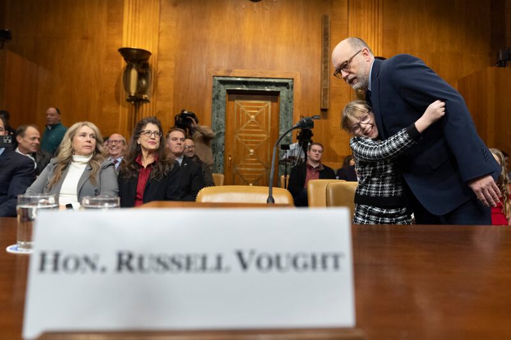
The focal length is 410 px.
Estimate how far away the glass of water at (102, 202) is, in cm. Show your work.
Opposite edges: (81, 202), (119, 201)
Physical size: about 6.8 cm
Apparent size = sqrt((119 - 81)^2 + (202 - 201)^2) = 38 px
Distance = focal length * physical size / apparent size = 410 * 6.8 / 38 = 73.4 cm
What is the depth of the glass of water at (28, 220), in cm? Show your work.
Opposite edges: (29, 194), (29, 253)
Physical size: about 11.9 cm
Apparent size = 253 - 194 = 59 px
Distance = focal length * physical size / apparent size = 410 * 11.9 / 59 = 82.7 cm
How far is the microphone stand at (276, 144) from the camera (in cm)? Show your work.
Opposite edges: (298, 122), (267, 204)
Physical size: about 30.2 cm
Apparent size = sqrt((298 - 267)^2 + (204 - 122)^2) = 88 px
Distance = focal length * physical size / apparent size = 410 * 30.2 / 88 = 140.7 cm
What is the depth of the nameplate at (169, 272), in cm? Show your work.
Opposite edges: (29, 274), (352, 262)
Physical size: about 24.0 cm
Apparent size = sqrt((352 - 29)^2 + (274 - 262)^2) = 323 px
Distance = focal length * physical size / apparent size = 410 * 24.0 / 323 = 30.5 cm
